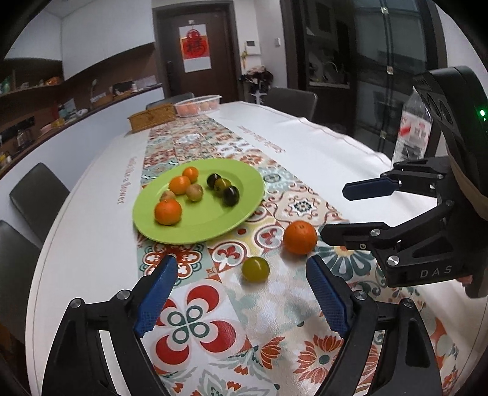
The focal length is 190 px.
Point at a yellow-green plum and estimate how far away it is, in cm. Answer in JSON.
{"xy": [255, 269], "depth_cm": 17.8}
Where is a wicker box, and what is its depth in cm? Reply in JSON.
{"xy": [151, 120], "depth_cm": 83.1}
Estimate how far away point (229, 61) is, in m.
1.89
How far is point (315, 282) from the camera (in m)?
0.10
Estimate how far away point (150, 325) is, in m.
0.07
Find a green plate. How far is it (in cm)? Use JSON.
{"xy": [244, 198], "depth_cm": 27.7}
